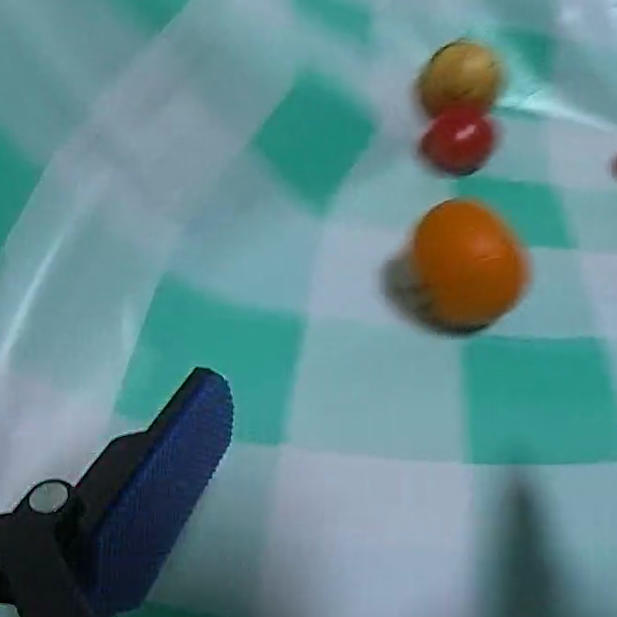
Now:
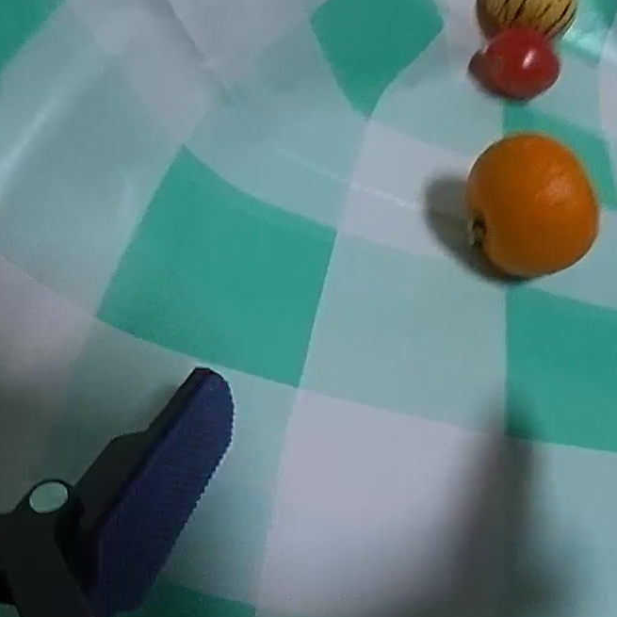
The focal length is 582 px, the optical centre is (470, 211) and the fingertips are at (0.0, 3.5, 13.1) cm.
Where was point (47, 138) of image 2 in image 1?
[54, 277]
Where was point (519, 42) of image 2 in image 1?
[456, 120]
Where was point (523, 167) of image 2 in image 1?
[446, 230]
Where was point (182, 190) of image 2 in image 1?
[170, 303]
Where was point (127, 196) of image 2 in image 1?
[126, 313]
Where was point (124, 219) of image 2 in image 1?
[127, 332]
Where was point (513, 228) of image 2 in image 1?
[450, 285]
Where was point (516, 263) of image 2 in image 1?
[460, 315]
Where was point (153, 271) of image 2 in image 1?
[155, 370]
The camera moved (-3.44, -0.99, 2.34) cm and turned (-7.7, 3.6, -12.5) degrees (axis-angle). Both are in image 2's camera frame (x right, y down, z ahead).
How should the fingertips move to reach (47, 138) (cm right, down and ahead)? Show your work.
Match in image 1: (54, 277)
Lens distortion: too large to triangulate
Depth ≈ 11.3 cm
Right of the camera ≈ -10.3 cm
Down from the camera ≈ -1.8 cm
Offset = (right, down, depth) - fingertips = (-10.3, -1.8, 11.3) - (0.0, 3.5, 13.1) = (-10.3, -5.3, -1.8) cm
Between the fingers? no
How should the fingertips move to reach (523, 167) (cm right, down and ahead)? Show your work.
Match in image 1: (446, 230)
Lens distortion: small
With the camera's turn undone = (446, 230) rotated by (7.7, -3.6, 12.5) degrees = (414, 142)
Parallax in x = 414 - 523 = -109 px
Pixels from centre = 414 - 470 = -56 px
Depth = (focal length * move right - pixels from centre * move ahead) / parallax = (582 * (-3.44) - (-56) * 2.34) / (-109) = (-2002.08 - (-131.04)) / (-109) = -1871.04 / (-109) = 17.2 cm
Right of the camera = (x - centre x) * depth / focal length = (523 - 470) * 17.2 / 582 = 1.6 cm
Down from the camera = (y - centre y) * depth / focal length = (167 - 211) * 17.2 / 582 = -1.3 cm
Offset = (right, down, depth) - fingertips = (1.6, -1.3, 17.2) - (0.0, 3.5, 13.1) = (1.6, -4.8, 4.1) cm
Between the fingers? no
